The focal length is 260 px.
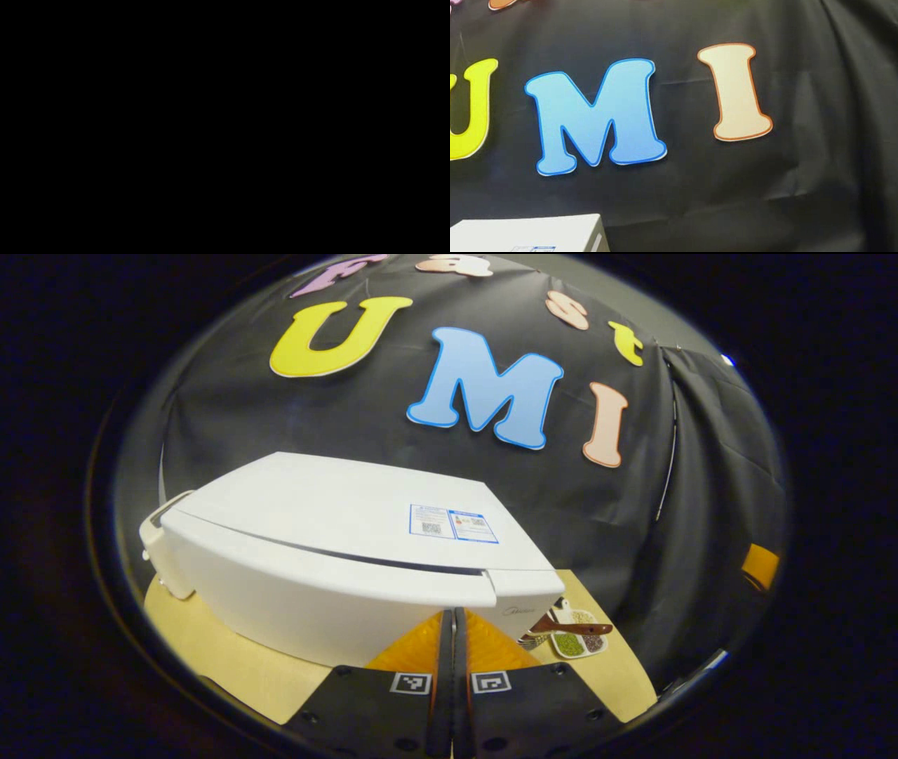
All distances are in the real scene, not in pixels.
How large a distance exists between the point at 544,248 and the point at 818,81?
824mm

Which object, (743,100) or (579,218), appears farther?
(743,100)

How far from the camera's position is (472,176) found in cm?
53.3

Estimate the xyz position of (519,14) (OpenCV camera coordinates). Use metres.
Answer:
(-0.439, -0.391, 0.586)

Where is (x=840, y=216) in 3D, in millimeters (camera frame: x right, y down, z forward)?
(506, 283, 604)

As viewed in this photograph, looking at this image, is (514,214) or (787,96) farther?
(787,96)

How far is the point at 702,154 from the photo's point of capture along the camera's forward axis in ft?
2.138

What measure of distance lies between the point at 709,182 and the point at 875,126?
19.61 inches

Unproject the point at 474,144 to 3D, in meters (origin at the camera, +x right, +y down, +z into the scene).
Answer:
(-0.526, 0.031, 0.526)

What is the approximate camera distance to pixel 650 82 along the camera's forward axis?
0.656 metres

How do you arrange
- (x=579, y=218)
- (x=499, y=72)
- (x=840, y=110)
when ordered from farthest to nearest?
(x=840, y=110) > (x=499, y=72) > (x=579, y=218)

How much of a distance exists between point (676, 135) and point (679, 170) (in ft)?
0.342

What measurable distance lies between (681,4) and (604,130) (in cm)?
47.3

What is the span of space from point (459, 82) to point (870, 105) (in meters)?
1.150

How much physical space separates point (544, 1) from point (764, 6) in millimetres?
667

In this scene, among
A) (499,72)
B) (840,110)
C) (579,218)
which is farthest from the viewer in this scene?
(840,110)

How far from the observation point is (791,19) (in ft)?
2.307

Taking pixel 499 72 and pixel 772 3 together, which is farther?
pixel 772 3

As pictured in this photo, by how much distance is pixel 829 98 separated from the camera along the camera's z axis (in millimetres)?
656

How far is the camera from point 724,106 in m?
0.669

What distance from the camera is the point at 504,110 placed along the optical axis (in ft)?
1.863

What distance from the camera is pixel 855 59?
0.585 meters

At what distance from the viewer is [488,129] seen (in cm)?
55.0
